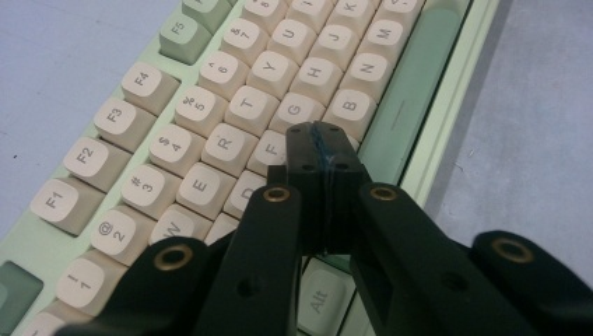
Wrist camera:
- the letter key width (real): 16 mm
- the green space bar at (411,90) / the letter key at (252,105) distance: 63 mm
